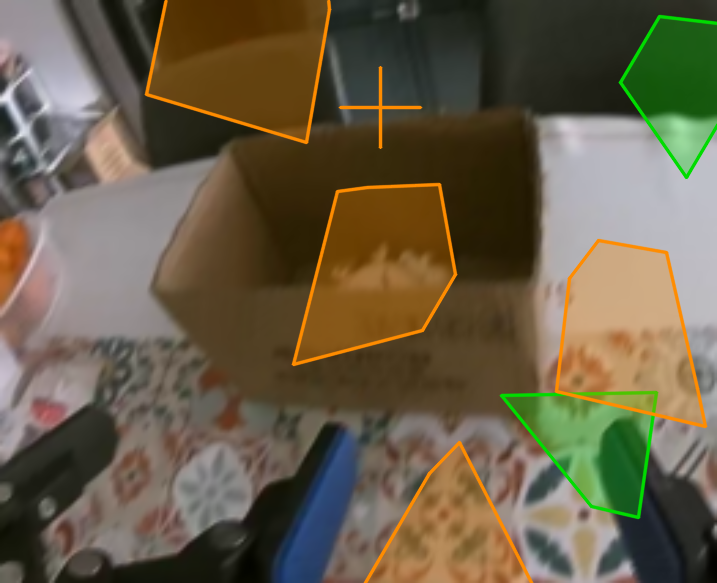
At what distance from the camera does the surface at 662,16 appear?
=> 551 millimetres
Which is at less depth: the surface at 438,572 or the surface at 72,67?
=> the surface at 438,572
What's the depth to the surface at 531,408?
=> 327 millimetres
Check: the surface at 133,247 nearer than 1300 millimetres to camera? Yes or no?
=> yes
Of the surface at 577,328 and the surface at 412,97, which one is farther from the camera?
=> the surface at 412,97
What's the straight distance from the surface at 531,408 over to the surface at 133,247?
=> 527 millimetres
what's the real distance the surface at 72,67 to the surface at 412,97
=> 1263 millimetres
